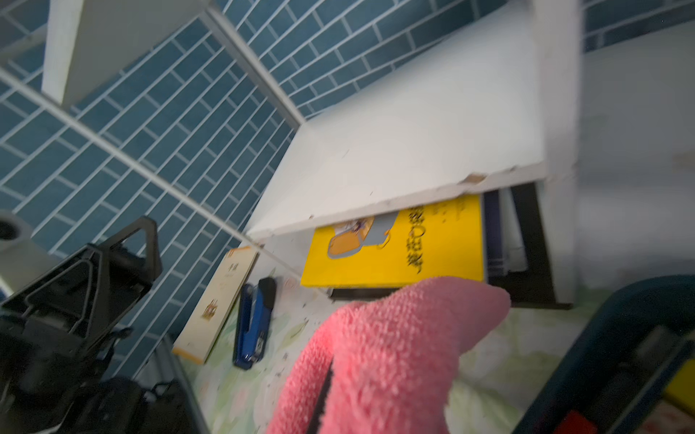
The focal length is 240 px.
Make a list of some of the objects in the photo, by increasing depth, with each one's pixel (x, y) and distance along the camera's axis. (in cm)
1. white shelf: [464, 115]; 17.0 cm
2. dark blue book: [494, 264]; 20.2 cm
3. yellow book: [396, 249]; 24.2 cm
4. blue stapler: [256, 304]; 45.4 cm
5. beige rectangular box: [196, 341]; 54.2 cm

